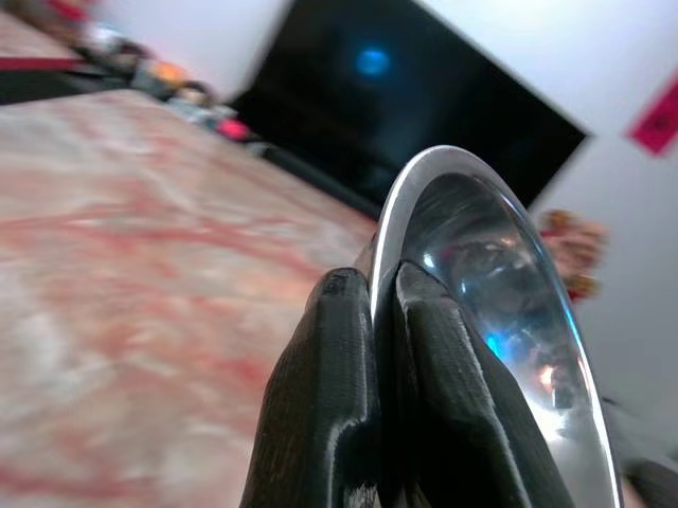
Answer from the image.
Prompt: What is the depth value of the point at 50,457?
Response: That's 0.217 meters.

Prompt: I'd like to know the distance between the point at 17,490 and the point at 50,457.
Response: It's about 0.019 meters.

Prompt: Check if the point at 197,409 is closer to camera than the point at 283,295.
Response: yes

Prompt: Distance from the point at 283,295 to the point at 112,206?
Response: They're about 0.198 meters apart.

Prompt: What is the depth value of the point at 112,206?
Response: The camera is 0.437 meters from the point at 112,206.

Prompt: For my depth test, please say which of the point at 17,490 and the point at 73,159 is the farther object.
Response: Looks like the point at 73,159.

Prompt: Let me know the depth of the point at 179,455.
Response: The depth is 0.255 meters.

